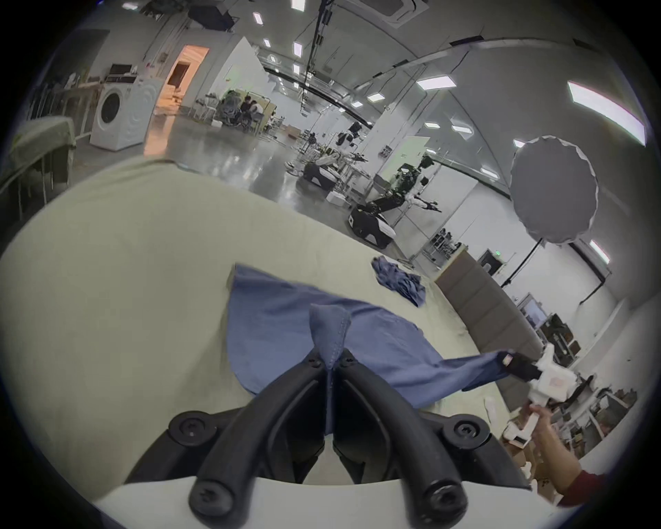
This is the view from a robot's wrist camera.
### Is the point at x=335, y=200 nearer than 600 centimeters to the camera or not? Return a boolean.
True

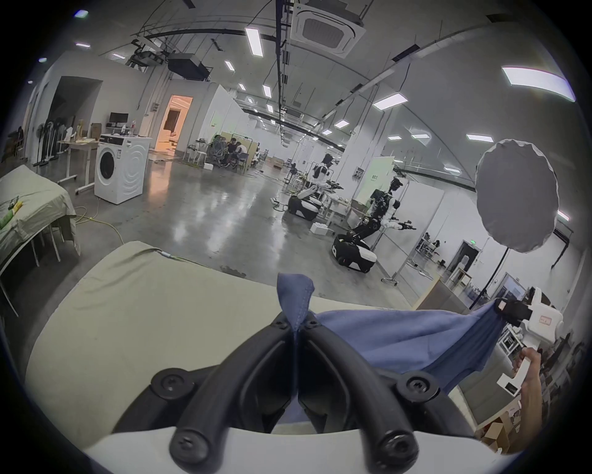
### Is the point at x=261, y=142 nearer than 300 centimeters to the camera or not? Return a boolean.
False

